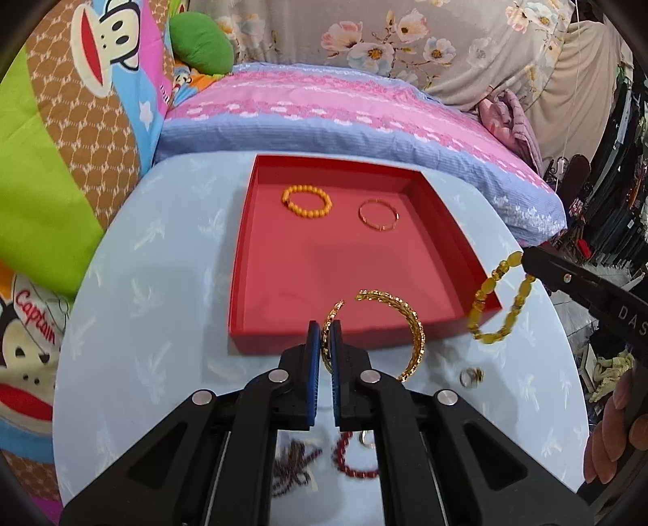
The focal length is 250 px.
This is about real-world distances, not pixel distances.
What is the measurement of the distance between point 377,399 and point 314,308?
6.32 inches

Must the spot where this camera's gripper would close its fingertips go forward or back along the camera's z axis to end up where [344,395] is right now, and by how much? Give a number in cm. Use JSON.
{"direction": "back", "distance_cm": 6.0}

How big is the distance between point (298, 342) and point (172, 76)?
672 mm

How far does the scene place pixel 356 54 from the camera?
33.64 inches

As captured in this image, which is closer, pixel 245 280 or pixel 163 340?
pixel 163 340

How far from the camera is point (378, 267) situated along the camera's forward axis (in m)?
0.269

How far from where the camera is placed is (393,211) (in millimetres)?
337

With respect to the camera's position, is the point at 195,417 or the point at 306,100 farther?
the point at 306,100

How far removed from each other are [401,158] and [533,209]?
46.4 centimetres

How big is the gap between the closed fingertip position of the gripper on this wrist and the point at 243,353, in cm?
9.0

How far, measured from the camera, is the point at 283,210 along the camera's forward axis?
11.92 inches

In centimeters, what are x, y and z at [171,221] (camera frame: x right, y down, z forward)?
(-19.2, -5.2, 26.8)

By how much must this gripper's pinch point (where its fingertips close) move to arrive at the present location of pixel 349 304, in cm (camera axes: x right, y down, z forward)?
(2.5, 0.5, 10.4)

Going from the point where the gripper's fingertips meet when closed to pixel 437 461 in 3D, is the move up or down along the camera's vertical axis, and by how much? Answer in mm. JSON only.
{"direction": "down", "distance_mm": 20}

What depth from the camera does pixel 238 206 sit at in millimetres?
301

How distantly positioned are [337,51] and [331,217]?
41.97 inches

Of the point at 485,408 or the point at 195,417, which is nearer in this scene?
the point at 195,417

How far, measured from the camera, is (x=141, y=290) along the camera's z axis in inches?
8.02

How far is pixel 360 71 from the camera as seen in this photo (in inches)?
36.24

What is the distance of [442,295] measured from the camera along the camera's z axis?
0.844ft

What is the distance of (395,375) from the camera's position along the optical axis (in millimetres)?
196

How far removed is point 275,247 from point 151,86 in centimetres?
43.5

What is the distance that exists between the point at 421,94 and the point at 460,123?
27.9 cm

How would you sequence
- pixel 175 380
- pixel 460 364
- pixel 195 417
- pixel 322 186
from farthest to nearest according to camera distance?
pixel 322 186
pixel 460 364
pixel 175 380
pixel 195 417

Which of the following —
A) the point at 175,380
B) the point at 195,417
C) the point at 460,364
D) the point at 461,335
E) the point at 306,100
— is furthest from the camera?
the point at 306,100

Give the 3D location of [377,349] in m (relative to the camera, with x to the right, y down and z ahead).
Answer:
(0.048, 0.078, 0.210)

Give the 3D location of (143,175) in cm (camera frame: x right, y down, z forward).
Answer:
(-32.2, -15.6, 33.9)
